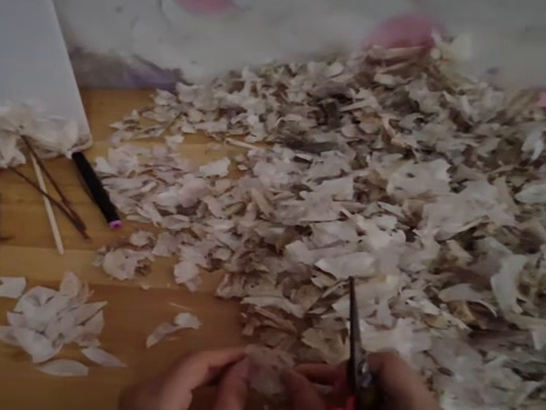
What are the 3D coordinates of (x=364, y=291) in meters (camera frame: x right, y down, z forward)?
(0.069, 0.093, 0.312)

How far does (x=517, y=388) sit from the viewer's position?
0.972ft

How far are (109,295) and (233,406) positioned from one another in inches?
6.89

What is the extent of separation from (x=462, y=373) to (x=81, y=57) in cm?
61.7

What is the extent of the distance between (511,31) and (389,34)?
12.9 centimetres

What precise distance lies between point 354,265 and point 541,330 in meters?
0.135

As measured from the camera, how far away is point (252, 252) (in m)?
0.355

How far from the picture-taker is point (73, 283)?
1.001 feet

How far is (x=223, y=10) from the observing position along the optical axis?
45.0 cm

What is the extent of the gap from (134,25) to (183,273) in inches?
15.90

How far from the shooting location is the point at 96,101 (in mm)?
515

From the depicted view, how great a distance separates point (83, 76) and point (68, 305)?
1.423ft

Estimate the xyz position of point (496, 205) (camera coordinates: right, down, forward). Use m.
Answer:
(0.197, 0.005, 0.400)

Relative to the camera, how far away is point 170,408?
17.4 cm

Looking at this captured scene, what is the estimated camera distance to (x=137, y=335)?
288 millimetres

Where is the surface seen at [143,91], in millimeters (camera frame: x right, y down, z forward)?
(-200, -228, 555)

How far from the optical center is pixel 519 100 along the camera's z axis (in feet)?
1.580

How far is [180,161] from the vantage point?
0.436 m
